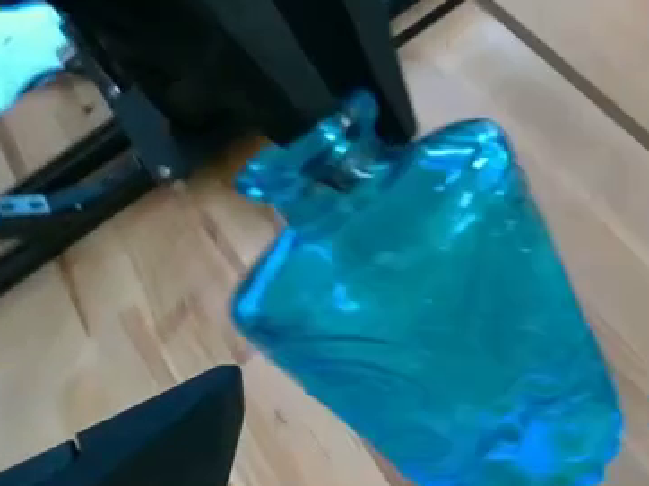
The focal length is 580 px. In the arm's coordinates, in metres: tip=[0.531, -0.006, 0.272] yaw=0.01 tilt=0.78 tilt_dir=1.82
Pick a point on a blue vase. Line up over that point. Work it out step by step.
Blue vase: pixel (432, 323)
Going straight down, the gripper lands at: (456, 386)
Error right in the picture ≈ -0.001 m
Error up in the picture ≈ 0.007 m
Picture right, in the arm's axes = (cos(yaw), sin(yaw)) = (cos(0.01), sin(0.01)) = (1.000, 0.010)
Picture up, in the arm's axes = (-sin(yaw), cos(yaw)) = (-0.010, 1.000)
Move = error right × picture right + error up × picture up = -0.001 × (1.000, 0.010) + 0.007 × (-0.010, 1.000) = (-0.001, 0.007) m
Goal = tip + move = (0.531, -0.006) + (-0.001, 0.007) = (0.530, 0.001) m
Distance to move = √((-0.001)² + 0.007²) = 0.007 m
Lined up already (within 0.02 m)? 0.007 < 0.02, so yes
